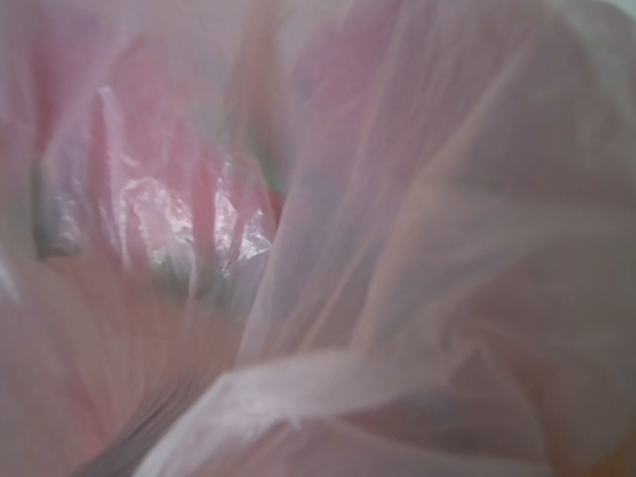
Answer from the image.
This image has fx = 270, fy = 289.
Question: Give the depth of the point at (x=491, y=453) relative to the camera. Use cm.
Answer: 10.4 centimeters, roughly.

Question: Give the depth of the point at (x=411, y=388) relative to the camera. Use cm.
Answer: 10.2 centimeters, roughly.

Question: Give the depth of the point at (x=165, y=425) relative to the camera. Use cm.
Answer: 7.0 centimeters, roughly.

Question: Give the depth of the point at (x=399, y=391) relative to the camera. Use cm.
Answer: 10.1 centimeters, roughly.

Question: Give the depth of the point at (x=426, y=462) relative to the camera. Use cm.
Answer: 8.3 centimeters, roughly.

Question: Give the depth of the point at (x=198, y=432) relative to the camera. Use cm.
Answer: 8.5 centimeters, roughly.

